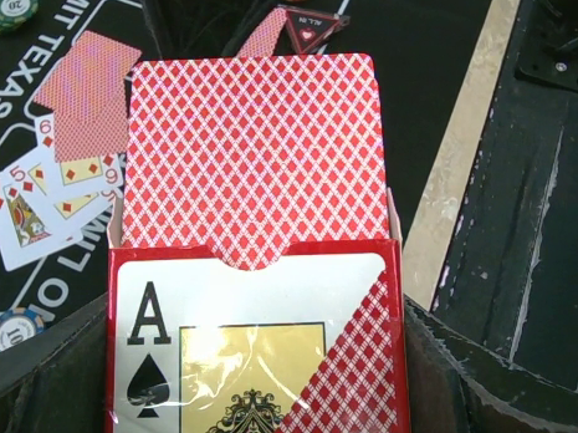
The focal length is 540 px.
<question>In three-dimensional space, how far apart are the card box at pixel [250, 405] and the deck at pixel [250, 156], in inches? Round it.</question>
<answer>2 inches</answer>
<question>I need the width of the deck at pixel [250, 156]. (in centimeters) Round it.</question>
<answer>Approximately 6 centimeters.</answer>
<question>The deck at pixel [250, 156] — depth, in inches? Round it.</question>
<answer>About 5 inches from the camera.</answer>
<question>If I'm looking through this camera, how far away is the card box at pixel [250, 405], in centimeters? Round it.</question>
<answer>11 centimeters from the camera.</answer>
